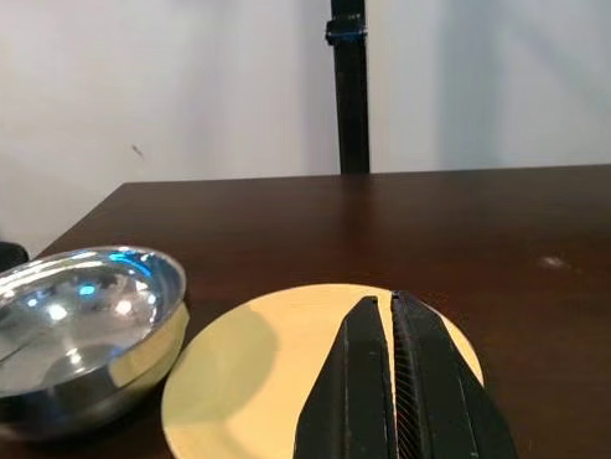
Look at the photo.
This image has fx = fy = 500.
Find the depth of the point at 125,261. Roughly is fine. Its depth is about 39cm.
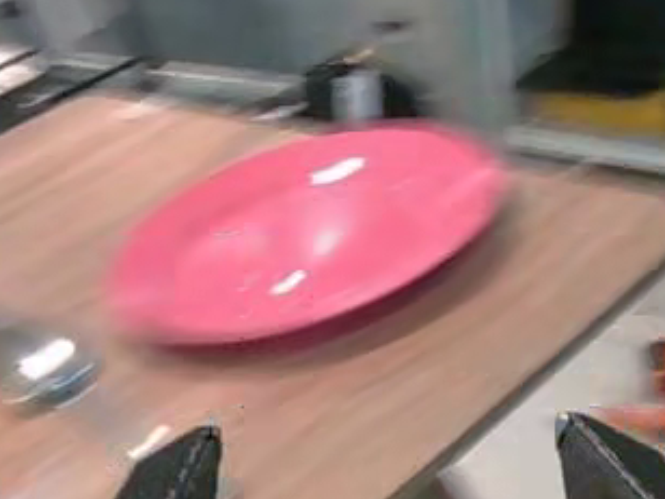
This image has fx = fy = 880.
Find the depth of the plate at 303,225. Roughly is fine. Its depth is about 48cm.
